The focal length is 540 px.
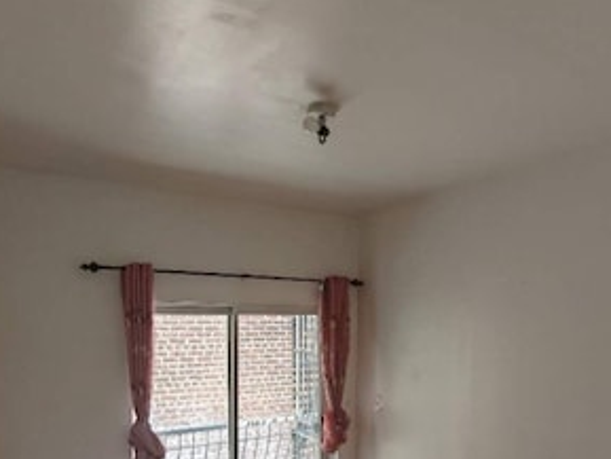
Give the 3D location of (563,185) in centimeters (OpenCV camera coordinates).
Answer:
(123, -20, 247)

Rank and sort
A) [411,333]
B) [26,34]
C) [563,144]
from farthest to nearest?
[411,333] > [563,144] > [26,34]

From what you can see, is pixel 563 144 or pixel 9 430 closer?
pixel 563 144

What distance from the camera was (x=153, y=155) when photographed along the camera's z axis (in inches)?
113

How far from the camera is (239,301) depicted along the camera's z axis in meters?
3.63

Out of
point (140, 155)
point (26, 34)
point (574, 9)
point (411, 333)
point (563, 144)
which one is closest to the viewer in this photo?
point (574, 9)

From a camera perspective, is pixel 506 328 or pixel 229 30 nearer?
pixel 229 30

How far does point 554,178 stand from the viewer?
2.52 meters

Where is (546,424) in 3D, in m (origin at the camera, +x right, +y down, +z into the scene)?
(1.18, 0.95, 2.35)

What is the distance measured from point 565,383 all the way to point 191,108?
2006 millimetres

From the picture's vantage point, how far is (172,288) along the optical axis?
344 cm

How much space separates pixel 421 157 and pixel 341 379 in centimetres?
183

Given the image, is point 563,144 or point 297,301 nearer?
point 563,144

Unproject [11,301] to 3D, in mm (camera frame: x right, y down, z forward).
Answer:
(-1524, 424, 3049)

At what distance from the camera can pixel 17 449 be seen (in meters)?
2.91

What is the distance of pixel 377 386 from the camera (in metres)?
3.69

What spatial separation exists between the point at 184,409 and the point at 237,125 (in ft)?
6.50

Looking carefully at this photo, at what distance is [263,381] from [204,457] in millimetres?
648

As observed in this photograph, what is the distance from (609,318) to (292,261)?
2179 millimetres

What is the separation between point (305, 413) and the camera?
3886 mm

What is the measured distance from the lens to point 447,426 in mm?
2989

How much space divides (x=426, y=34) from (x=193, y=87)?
86cm

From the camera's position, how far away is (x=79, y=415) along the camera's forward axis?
3.08 metres
